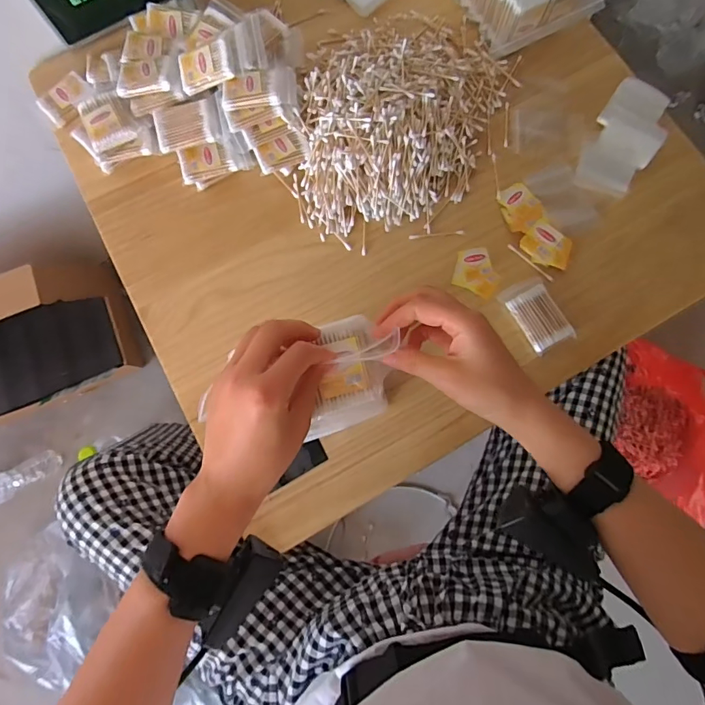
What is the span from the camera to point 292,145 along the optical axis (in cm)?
57.5

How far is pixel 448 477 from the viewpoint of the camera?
1069 millimetres

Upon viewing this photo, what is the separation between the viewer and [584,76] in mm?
620

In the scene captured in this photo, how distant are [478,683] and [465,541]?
0.226m

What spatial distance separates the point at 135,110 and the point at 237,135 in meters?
0.141

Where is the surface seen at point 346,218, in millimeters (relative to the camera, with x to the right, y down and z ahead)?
(-7, -182, 584)

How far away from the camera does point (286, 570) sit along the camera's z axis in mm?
531

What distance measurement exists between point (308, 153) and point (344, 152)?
0.063 m

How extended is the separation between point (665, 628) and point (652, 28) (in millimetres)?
1536

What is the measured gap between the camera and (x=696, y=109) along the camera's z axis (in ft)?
4.291

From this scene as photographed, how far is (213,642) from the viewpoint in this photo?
1.068 ft

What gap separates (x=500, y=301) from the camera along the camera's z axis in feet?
1.857

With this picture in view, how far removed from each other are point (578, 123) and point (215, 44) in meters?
0.505

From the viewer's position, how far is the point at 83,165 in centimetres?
59.9

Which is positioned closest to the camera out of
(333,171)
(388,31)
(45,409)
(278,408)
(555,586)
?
(278,408)

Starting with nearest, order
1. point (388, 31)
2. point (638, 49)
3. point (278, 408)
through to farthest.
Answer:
point (278, 408)
point (388, 31)
point (638, 49)

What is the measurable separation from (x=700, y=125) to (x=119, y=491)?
5.907 ft

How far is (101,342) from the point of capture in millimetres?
1015

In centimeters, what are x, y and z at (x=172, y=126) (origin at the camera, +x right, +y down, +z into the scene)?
(-23.0, -29.0, 54.7)

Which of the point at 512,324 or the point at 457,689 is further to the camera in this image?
the point at 512,324

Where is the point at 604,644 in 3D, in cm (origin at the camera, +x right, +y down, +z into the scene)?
(25.9, 29.8, 47.4)

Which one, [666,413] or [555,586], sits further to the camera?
[666,413]

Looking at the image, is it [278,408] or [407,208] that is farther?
[407,208]
